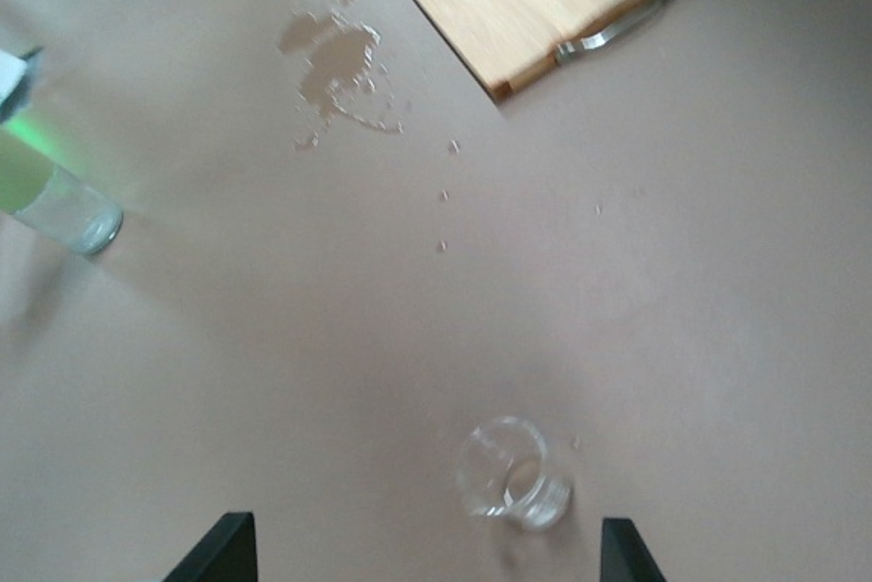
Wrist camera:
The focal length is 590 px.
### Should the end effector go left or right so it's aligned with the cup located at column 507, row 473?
right

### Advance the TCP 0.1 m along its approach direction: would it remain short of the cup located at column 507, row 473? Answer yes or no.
Yes

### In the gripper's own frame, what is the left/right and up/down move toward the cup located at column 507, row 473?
Right by 0.033 m and down by 0.057 m

